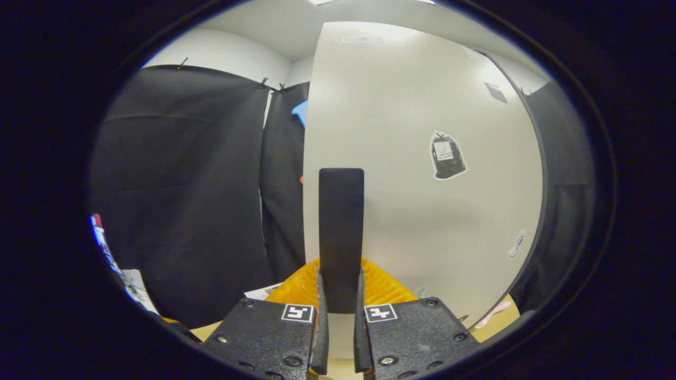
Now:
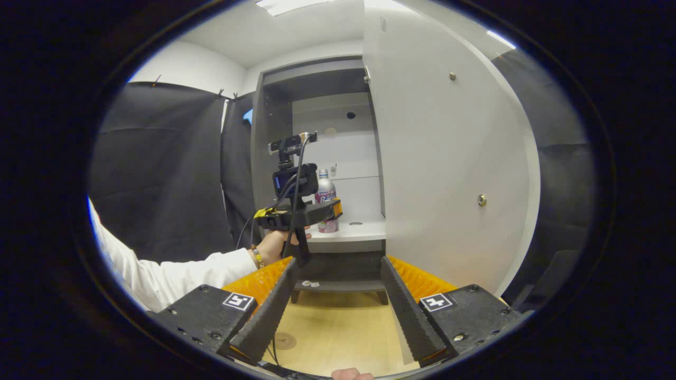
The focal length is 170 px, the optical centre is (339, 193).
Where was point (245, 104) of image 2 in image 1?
[293, 97]
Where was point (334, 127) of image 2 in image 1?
hidden
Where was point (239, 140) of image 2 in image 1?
[285, 138]
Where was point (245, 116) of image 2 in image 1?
[294, 110]
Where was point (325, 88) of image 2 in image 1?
hidden
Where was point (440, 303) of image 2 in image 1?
on the gripper
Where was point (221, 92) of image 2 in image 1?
[264, 80]
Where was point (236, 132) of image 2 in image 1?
[282, 129]
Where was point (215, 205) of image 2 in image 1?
[248, 214]
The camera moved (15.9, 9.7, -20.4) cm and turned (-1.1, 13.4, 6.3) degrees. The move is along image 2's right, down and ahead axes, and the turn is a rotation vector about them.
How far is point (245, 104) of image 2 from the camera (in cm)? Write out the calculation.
Match in image 1: (293, 97)
Lens distortion: too large to triangulate
Depth by eye ≈ 100.7 cm
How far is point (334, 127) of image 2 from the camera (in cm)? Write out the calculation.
Match in image 1: hidden, so can't triangulate
Depth by eye ≈ 68.3 cm
